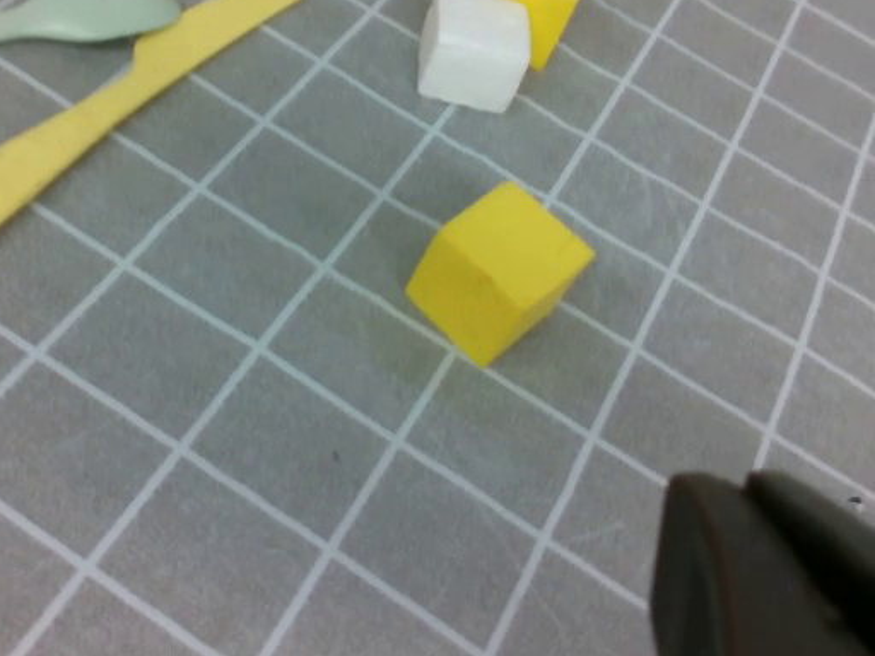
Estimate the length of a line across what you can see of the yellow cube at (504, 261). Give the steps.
Physical size ~ 4.8 cm
Edges: (438, 327), (551, 215)
Size in the image = sqrt((551 - 438)**2 + (327 - 215)**2) = 159 px
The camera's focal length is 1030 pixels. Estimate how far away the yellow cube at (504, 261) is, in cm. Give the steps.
Depth = focal length * physical size / size in the image = 1030 * 4.8 / 159 = 31.1 cm
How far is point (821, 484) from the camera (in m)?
0.327
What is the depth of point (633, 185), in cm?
38.4
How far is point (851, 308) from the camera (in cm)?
37.4
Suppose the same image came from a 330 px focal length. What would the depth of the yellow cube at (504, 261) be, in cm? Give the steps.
Depth = focal length * physical size / size in the image = 330 * 4.8 / 159 = 10.0 cm
